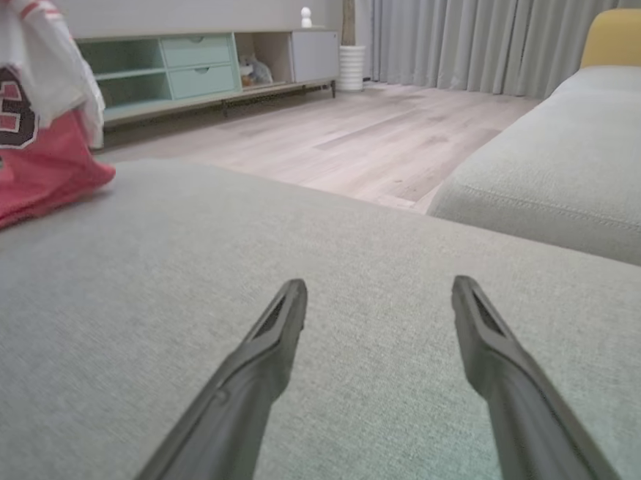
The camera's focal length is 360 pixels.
Give the depth of pixel 284,13 relative to the camera. (in inches) A rough figure will do.
=> About 113 inches.
In this picture, how far from the camera is the low TV cabinet at pixel 198,64? (in inches) A rough figure will do. Write 'can't see it' for anything that's not in the picture.
=> About 83 inches.
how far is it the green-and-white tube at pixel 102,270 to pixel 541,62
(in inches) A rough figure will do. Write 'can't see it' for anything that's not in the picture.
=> can't see it
In this photo, does pixel 240,208 lie less than 20 inches from the point the shot was taken from?
=> Yes.
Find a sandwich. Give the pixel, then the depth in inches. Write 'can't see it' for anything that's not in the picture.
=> can't see it
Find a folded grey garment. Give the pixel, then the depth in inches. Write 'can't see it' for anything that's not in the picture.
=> can't see it
